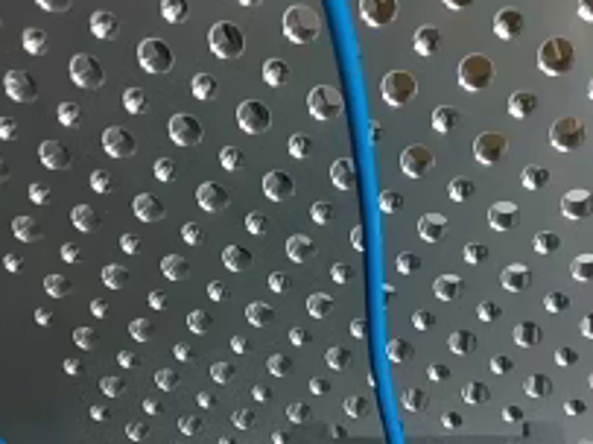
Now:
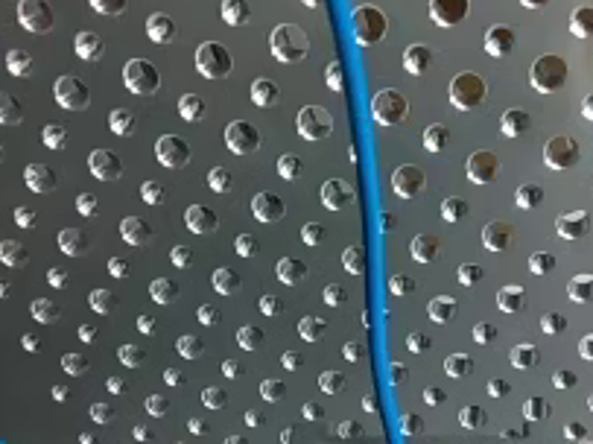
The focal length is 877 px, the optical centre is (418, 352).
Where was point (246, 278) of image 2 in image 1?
[256, 255]
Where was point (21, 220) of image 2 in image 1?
[36, 196]
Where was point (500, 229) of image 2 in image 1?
[506, 209]
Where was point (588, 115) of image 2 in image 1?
out of view
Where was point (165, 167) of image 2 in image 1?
[177, 146]
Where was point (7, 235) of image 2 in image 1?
[21, 211]
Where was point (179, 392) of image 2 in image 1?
[189, 367]
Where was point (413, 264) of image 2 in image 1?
[420, 243]
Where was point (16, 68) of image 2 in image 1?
[32, 45]
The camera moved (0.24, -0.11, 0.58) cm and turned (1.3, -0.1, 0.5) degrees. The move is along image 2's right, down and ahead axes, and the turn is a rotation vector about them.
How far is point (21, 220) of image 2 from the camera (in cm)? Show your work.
Same point in image 1: (36, 196)
Lens distortion: small
Without the rotation = (36, 196) rotated by (-1.3, 0.1, -0.5) degrees = (38, 220)
Shift in x = 38 - 21 = 17 px
Pixels from centre = 38 - 418 = -380 px
Depth = (focal length * move right - pixels from centre * move ahead) / shift = (877 * 0.24 - (-380) * 0.58) / 17 = (210.48 - (-220.4)) / 17 = 430.88 / 17 = 25.3 cm
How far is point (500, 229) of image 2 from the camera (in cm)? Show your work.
Same point in image 1: (506, 209)
Lens distortion: small
Without the rotation = (506, 209) rotated by (-1.3, 0.1, -0.5) degrees = (506, 229)
Shift in x = 506 - 500 = 6 px, too small to triangulate
Depth ≈ 24.0 cm
